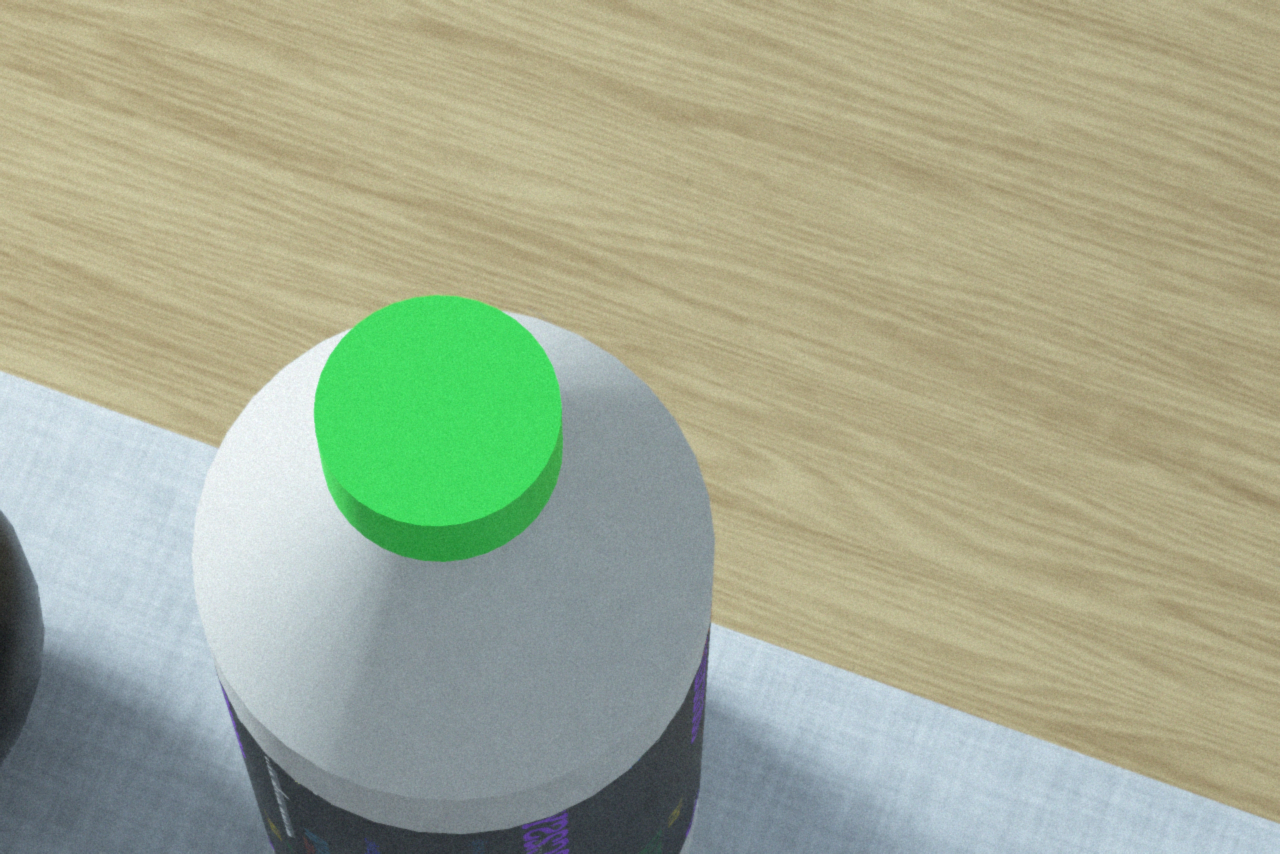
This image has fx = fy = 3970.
Which is farther away in this picture, the bottle at <461, 593> or pixel <262, 850>? I'd go with pixel <262, 850>.
Which is farther away in this picture, pixel <636, 190> or pixel <278, 450>? I'd go with pixel <636, 190>.
Which is farther away in this picture, pixel <906, 38> or pixel <226, 728>? I'd go with pixel <906, 38>.
What is the depth value of pixel <455, 123> in metres? About 1.585 metres from the camera.
If I'm looking through this camera, how far away is pixel <1124, 99> in metres? Its depth is about 1.590 metres.
Please compute the straight-line distance between the bottle at <461, 593> and pixel <906, 38>. [metres] Around 1.126 metres, point to point.
Measure pixel <278, 450> to pixel <226, 728>, straight line. [metres] Estimated: 0.134 metres.
How far is pixel <1124, 99> located from pixel <262, 850> in metres? About 1.012 metres apart.
